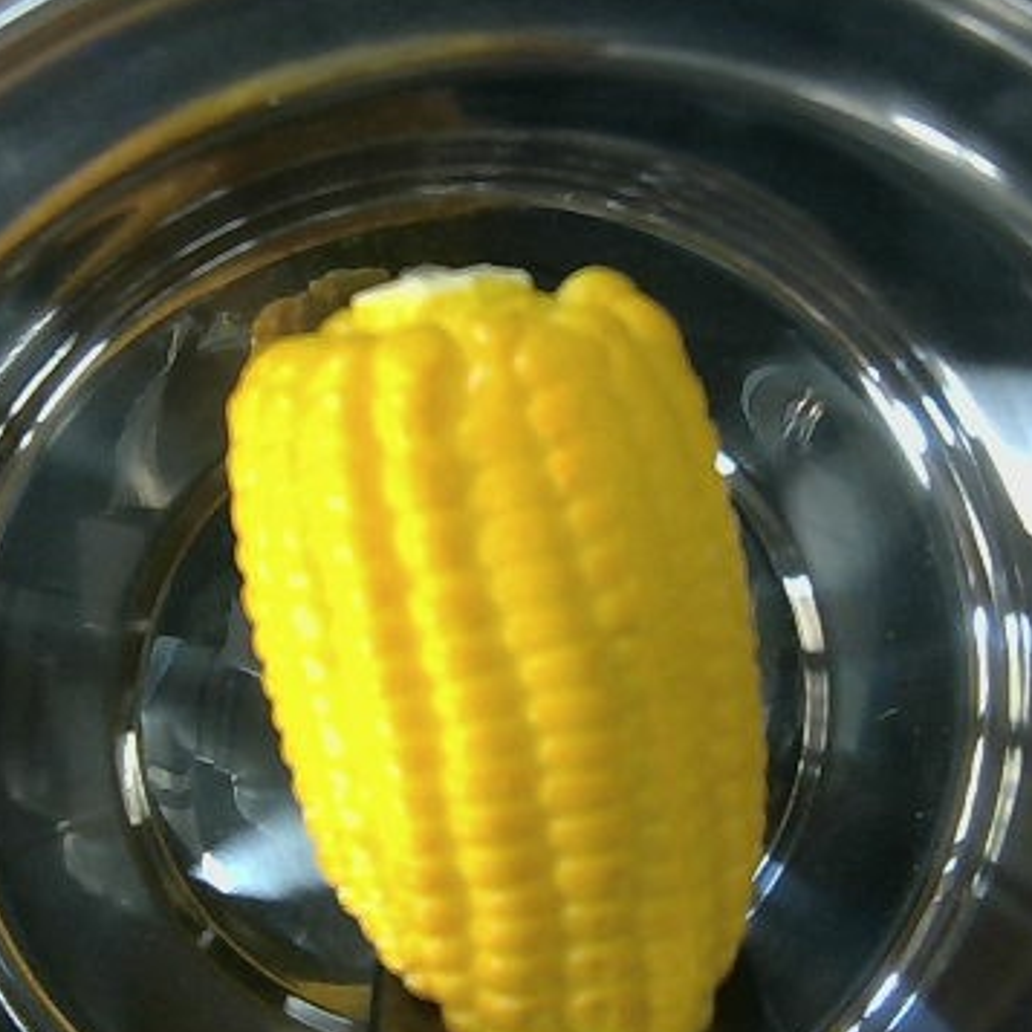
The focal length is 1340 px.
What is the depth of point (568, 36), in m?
0.157
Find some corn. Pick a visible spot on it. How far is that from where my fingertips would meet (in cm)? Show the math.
Where the fingertips would meet: at (556, 1022), depth ~ 16.0 cm
Corn: at (492, 573), depth ~ 11.9 cm
Forward = object depth - fingertip depth = 11.9 - 16.0 = -4.1 cm
Right of the fingertips ~ -0.9 cm
Down from the fingertips ~ -5.5 cm
Total distance = sqrt(forward**2 + right**2 + down**2) = sqrt((-4.1)**2 + (-0.9)**2 + (-5.5)**2) = 6.9 cm
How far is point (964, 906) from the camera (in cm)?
23.6
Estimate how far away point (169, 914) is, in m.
0.249
